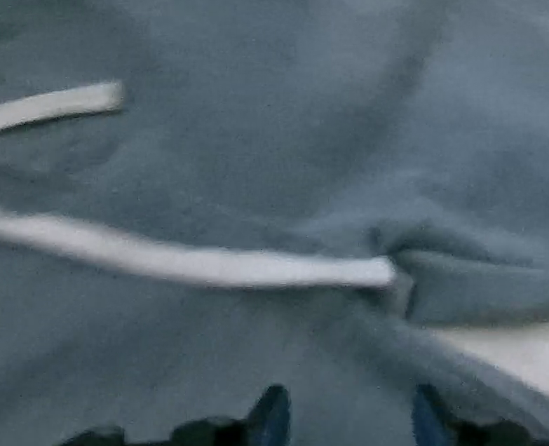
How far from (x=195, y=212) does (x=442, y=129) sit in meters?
0.107

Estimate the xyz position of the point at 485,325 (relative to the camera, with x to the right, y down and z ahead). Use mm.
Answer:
(80, 39, 186)

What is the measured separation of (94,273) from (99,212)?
22mm

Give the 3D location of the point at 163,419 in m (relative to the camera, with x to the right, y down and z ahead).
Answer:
(-0.038, 0.063, 0.161)

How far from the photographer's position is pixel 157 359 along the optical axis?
0.167 meters

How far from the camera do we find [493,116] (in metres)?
0.217

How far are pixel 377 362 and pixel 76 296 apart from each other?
105 millimetres

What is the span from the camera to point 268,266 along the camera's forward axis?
0.171 metres

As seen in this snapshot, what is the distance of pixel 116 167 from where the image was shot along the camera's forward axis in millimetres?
183

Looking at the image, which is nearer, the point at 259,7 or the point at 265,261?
the point at 265,261

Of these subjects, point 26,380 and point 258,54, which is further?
point 258,54

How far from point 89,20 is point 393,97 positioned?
0.134 meters

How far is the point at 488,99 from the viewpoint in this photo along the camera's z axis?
21.9 cm

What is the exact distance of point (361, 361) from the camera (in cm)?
17.3

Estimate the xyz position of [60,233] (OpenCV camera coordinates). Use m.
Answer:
(-0.074, 0.002, 0.171)

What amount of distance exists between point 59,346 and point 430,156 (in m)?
0.157

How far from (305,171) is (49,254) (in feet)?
0.319

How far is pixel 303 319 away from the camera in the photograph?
175 mm

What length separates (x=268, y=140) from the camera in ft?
0.651

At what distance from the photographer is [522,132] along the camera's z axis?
8.47 inches
